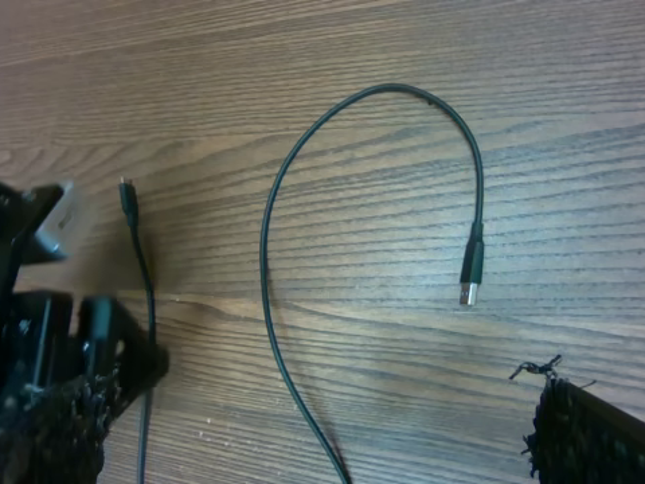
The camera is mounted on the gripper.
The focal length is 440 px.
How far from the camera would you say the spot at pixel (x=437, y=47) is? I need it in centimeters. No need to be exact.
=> About 29 cm
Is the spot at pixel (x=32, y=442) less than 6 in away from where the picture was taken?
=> Yes
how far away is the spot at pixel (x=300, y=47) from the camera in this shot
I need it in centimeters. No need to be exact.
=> About 32 cm
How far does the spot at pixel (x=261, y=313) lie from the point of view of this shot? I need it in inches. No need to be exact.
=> About 12 in
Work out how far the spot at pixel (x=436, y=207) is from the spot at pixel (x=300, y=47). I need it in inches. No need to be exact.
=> About 6 in
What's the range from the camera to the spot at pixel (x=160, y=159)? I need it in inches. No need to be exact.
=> About 14 in
